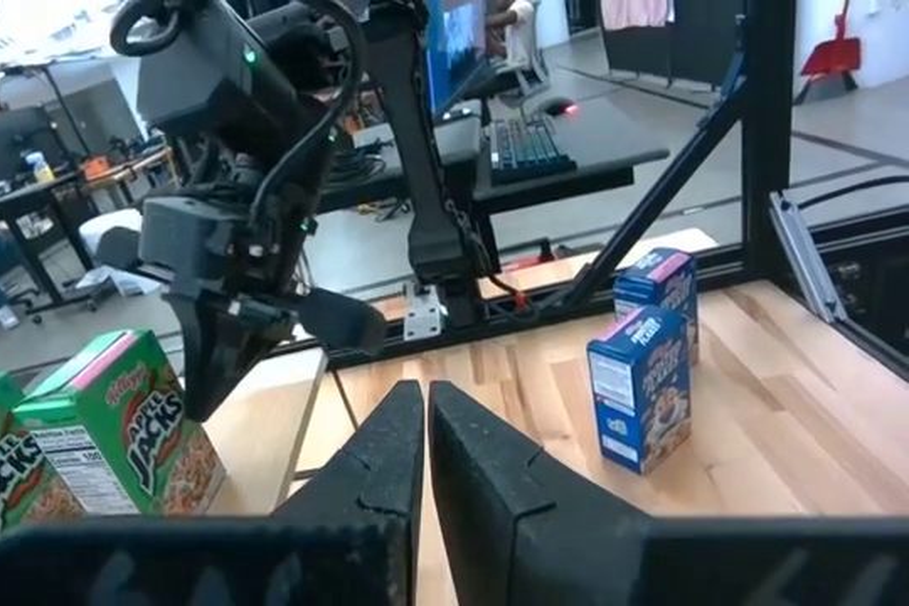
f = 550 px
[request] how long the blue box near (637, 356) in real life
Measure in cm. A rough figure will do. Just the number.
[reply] 14
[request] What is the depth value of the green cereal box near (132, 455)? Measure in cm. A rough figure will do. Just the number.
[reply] 30
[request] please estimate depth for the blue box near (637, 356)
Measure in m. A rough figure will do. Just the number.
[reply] 0.41
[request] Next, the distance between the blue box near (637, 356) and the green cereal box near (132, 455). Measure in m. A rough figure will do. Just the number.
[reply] 0.35
